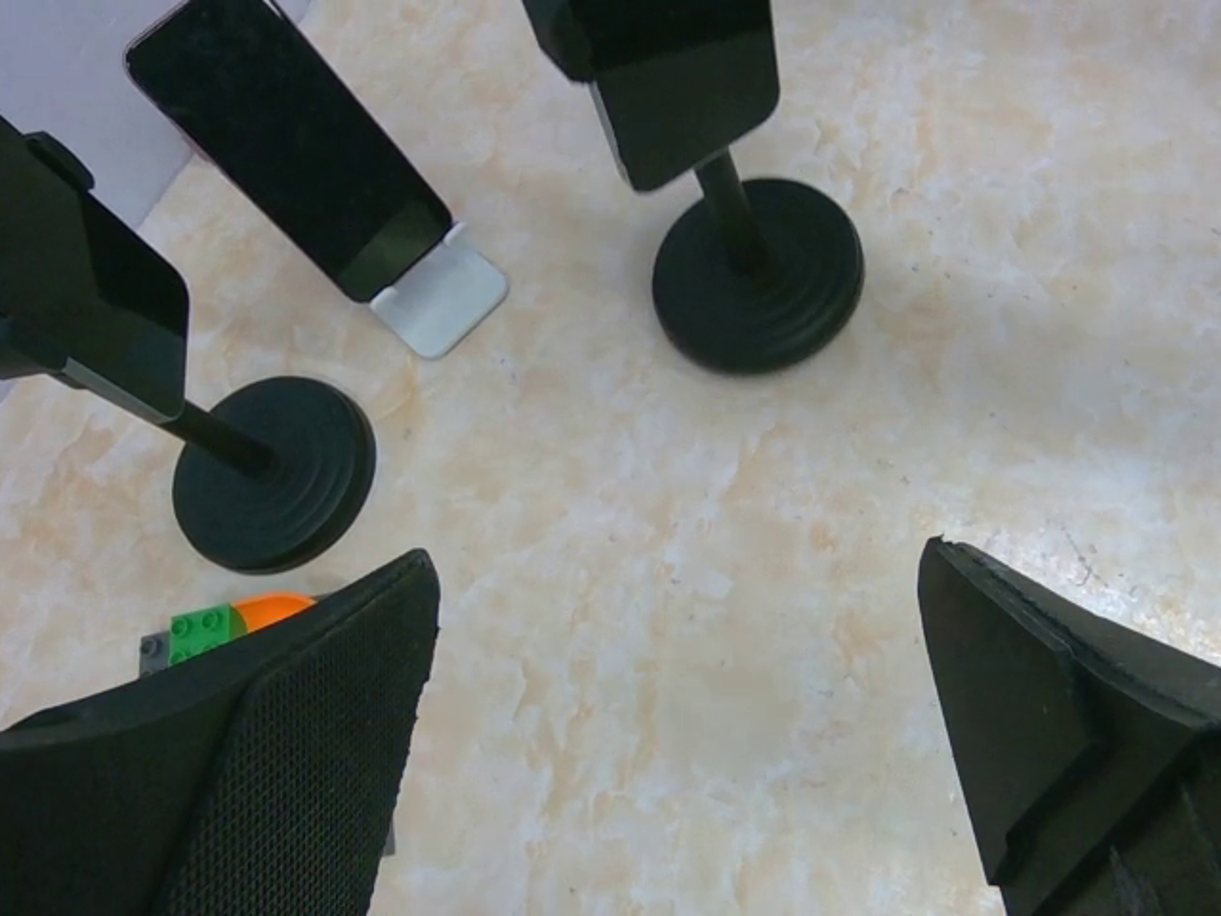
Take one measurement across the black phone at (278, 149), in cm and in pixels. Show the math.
True size ≈ 7.0 cm
Edges: (240, 188), (345, 85)
Apparent size = √((345 − 240)² + (188 − 85)²) = 147 px
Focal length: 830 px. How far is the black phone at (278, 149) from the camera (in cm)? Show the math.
Depth = focal length × true size ÷ apparent size = 830 × 7.0 ÷ 147 = 39.5 cm
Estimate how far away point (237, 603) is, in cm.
40.1
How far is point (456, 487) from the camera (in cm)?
43.8
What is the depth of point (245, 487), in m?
0.438
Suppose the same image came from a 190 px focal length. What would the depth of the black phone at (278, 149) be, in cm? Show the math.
Depth = focal length × true size ÷ apparent size = 190 × 7.0 ÷ 147 = 9.0 cm
